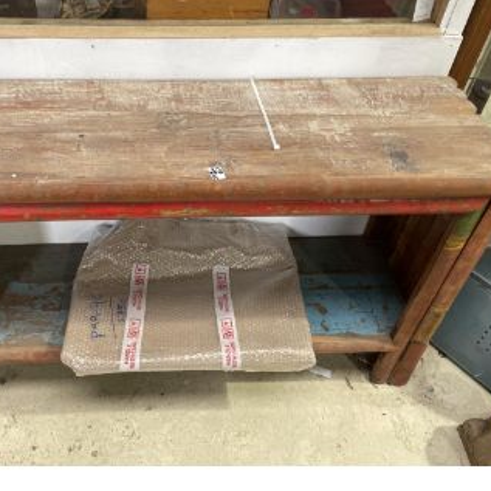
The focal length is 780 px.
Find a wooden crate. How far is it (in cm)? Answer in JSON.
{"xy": [208, 5], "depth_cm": 197.9}
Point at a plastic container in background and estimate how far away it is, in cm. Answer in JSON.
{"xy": [304, 3], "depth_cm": 206.3}
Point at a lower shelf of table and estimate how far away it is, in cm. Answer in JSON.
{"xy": [50, 274], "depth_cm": 225.9}
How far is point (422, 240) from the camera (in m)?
2.129
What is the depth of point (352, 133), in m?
1.790
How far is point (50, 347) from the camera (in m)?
2.026
